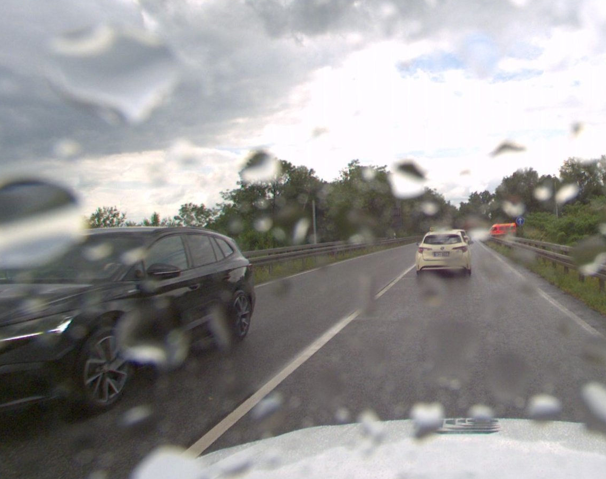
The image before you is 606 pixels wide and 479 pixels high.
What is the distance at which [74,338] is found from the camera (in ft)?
18.3

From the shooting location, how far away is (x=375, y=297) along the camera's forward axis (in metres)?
11.5

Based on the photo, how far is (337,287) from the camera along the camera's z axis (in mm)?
14140

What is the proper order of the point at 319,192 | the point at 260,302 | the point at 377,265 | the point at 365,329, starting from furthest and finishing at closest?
the point at 319,192, the point at 377,265, the point at 260,302, the point at 365,329

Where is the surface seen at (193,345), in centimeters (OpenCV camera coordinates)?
(-116, 119, 653)

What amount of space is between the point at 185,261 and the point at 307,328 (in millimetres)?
1979

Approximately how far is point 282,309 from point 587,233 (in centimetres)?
2033

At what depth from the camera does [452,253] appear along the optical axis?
14876 millimetres

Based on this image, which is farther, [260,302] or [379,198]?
[379,198]

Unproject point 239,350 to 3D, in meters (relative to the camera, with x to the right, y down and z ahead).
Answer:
(-0.73, 1.40, 7.14)

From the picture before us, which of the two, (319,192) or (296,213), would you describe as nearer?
(296,213)

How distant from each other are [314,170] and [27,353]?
254 feet

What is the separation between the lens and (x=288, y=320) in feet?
30.6

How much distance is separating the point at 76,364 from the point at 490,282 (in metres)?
10.5

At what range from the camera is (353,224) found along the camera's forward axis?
163ft

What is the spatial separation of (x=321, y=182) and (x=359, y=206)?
27.6m

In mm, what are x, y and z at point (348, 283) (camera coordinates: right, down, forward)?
(1333, 1233, 14868)

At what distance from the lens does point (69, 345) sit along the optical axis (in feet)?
18.4

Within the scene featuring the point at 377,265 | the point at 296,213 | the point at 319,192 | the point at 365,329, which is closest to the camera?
the point at 365,329

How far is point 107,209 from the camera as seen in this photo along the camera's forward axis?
6979 cm

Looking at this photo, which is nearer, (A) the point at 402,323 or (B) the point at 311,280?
(A) the point at 402,323

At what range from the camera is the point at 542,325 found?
7224 mm

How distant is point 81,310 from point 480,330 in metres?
4.84
